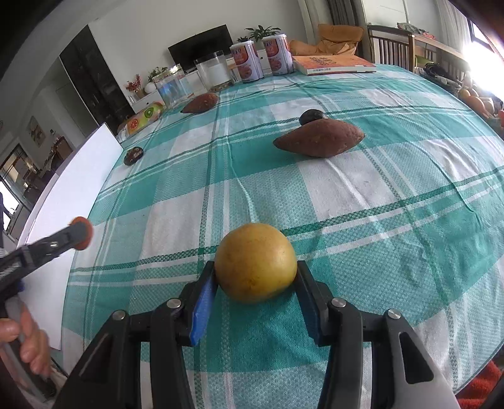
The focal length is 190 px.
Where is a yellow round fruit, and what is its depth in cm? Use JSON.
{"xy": [256, 266], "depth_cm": 9.3}
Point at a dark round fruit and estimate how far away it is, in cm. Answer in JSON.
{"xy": [312, 116], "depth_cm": 18.8}
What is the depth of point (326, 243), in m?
0.13
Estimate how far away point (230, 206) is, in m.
0.18
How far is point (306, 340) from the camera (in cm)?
9.8
